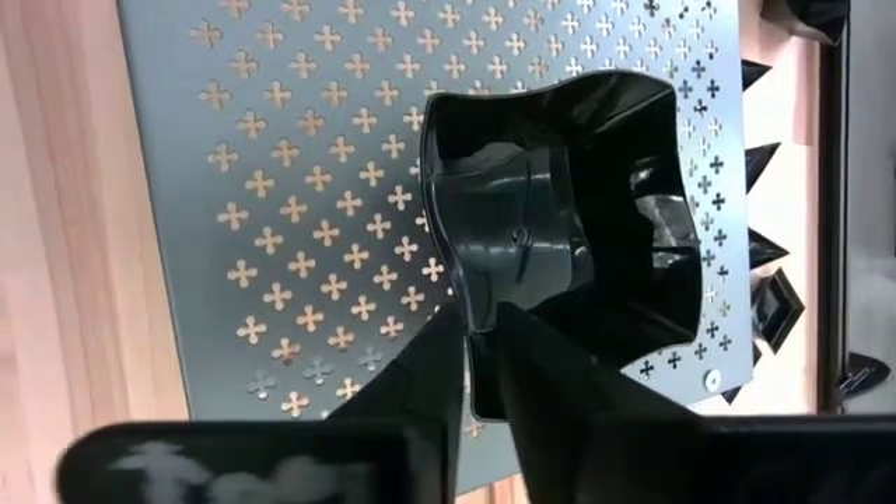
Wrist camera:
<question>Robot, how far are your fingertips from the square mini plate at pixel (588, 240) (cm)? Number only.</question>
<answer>5.1</answer>
